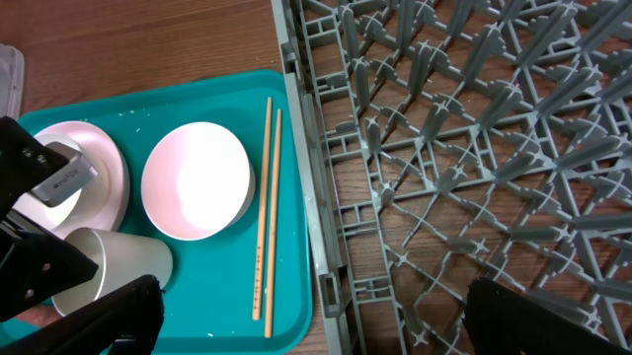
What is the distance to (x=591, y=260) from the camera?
26.3cm

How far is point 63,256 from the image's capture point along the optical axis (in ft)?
0.82

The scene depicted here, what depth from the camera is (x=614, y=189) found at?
26.0 centimetres

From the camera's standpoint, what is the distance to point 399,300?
301 mm

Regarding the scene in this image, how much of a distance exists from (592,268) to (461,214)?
0.11m

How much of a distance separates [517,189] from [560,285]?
0.09 metres

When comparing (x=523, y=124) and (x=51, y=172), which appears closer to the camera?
(x=51, y=172)

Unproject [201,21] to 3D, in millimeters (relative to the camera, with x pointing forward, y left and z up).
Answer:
(421, 147, 205)

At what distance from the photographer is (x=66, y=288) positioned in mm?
264

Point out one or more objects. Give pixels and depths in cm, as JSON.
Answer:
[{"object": "dish rack", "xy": [475, 147], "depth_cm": 30.2}]

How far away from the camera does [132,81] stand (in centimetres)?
42.5

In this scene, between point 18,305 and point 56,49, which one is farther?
point 56,49

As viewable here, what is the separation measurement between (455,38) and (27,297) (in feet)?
1.44

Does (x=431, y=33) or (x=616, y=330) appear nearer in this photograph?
(x=616, y=330)

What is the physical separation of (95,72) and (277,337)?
425 millimetres

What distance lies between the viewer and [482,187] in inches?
11.82

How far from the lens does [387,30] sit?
0.36m

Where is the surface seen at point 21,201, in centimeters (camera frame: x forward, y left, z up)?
(37.3, 34.3, -3.0)
